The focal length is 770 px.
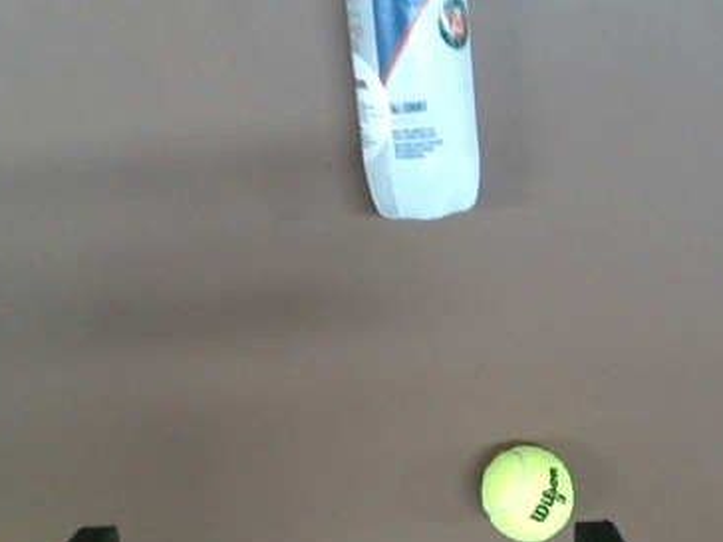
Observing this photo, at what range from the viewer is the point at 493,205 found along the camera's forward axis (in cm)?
54.2

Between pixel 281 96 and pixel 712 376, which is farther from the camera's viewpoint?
pixel 712 376

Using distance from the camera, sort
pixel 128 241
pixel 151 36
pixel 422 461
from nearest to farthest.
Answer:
1. pixel 151 36
2. pixel 128 241
3. pixel 422 461

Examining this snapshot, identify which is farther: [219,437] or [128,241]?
[219,437]

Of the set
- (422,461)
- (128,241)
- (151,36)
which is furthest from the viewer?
(422,461)

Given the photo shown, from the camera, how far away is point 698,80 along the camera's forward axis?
506mm

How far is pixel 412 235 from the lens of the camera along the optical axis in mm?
552

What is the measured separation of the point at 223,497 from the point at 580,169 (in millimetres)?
377

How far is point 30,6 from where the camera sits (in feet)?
1.704

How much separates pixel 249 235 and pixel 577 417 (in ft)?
0.932

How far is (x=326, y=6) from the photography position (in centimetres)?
51.0

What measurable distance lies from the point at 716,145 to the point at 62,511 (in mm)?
576

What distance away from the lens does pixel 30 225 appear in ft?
1.857

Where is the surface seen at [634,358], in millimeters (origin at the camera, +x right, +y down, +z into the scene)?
(205, 66, 569)

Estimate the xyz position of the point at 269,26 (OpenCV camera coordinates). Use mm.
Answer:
(-62, -164, 515)

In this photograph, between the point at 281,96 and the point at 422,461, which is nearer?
the point at 281,96

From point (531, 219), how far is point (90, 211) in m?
0.316

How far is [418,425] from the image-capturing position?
0.596 meters

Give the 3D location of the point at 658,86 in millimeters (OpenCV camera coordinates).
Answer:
(202, -125, 509)

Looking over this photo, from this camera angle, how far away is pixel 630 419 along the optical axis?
0.584m

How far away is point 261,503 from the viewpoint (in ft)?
2.049

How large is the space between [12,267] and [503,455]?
390mm
